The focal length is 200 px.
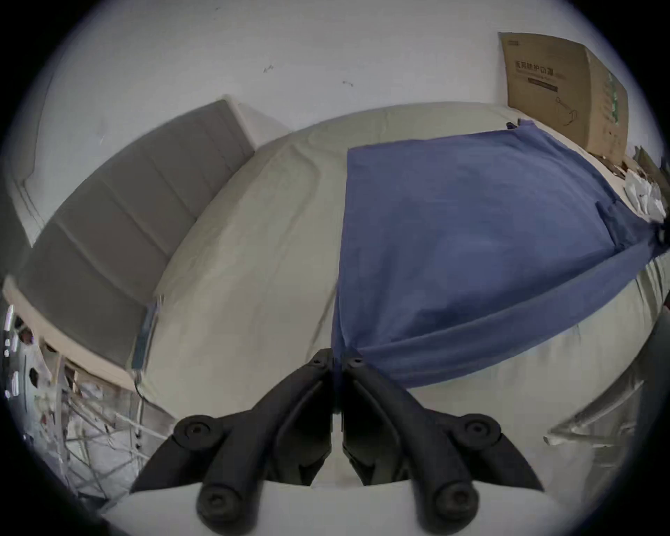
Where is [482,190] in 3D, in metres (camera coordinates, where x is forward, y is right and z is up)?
(0.221, 0.212, 0.113)

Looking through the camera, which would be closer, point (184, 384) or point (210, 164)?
point (184, 384)

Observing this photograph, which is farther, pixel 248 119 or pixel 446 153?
pixel 248 119

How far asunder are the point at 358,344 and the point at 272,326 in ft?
0.328

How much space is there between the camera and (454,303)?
0.155m

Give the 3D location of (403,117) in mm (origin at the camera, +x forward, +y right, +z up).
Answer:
(538, 240, 534)

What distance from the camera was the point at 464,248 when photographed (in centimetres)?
18.1

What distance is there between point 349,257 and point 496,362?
0.185 metres

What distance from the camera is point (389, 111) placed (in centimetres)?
63.1

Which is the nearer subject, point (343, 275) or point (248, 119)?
point (343, 275)

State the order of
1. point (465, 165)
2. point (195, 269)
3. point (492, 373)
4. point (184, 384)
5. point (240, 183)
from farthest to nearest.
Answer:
point (240, 183), point (195, 269), point (465, 165), point (184, 384), point (492, 373)

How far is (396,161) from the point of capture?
31.6cm

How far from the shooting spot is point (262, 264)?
271 mm

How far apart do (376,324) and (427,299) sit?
0.052 meters

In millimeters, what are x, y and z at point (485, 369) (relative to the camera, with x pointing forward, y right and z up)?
(124, 129, -86)

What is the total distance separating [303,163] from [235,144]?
0.584 m

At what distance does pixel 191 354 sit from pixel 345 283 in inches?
9.37

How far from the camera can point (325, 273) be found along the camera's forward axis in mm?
226

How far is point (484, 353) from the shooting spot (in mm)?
126

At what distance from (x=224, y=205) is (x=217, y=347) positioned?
0.413 metres

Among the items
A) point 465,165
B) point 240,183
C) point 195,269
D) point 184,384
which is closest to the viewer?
point 184,384

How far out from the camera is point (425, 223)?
0.216 m

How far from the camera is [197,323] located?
0.805 feet
